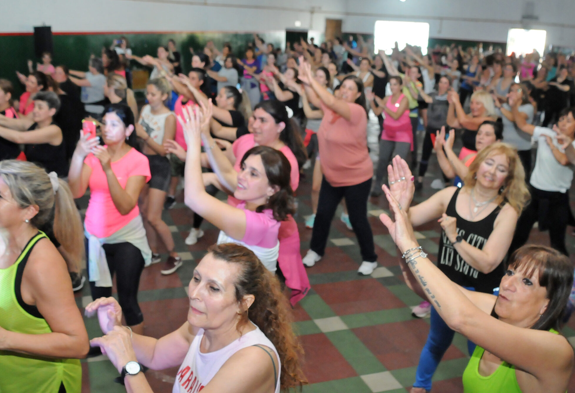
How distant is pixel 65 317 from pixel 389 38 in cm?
2380

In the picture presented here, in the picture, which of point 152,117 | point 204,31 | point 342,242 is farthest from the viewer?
point 204,31

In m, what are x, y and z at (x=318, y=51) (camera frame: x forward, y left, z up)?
(13.82, -0.79, 3.72)

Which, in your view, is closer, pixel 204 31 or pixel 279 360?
pixel 279 360

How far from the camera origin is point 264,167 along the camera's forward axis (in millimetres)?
2657

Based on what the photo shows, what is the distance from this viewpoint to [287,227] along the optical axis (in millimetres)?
3051

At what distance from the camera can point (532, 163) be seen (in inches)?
352

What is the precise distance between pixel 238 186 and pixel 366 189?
7.55ft

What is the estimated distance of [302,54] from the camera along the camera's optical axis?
14.0 m

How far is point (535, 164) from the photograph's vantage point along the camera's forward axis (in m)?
5.01

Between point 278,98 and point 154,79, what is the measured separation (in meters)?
2.56

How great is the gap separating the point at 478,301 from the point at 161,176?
3123 millimetres

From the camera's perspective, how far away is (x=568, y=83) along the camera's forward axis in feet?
40.4

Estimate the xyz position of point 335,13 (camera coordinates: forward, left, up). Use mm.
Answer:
(23960, -2115, 8098)

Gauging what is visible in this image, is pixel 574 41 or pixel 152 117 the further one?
pixel 574 41

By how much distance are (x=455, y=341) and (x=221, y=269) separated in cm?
288

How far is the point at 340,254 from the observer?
5.50 meters

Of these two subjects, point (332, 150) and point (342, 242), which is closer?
point (332, 150)

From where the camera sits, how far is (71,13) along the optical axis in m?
12.9

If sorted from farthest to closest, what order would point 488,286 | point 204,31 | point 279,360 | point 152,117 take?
point 204,31
point 152,117
point 488,286
point 279,360

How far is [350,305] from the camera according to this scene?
4449 millimetres

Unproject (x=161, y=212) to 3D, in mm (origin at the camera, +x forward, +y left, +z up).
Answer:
(5259, 1262, -158)

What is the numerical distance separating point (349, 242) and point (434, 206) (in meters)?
2.82
